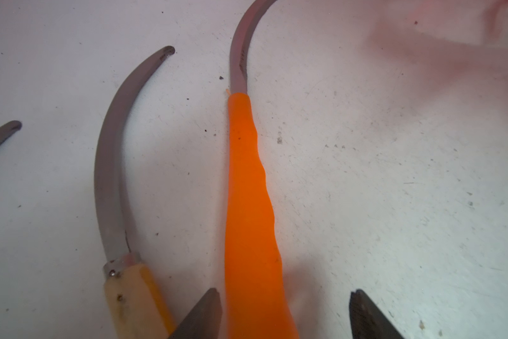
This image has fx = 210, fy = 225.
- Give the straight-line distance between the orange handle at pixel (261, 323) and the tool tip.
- 1.4 centimeters
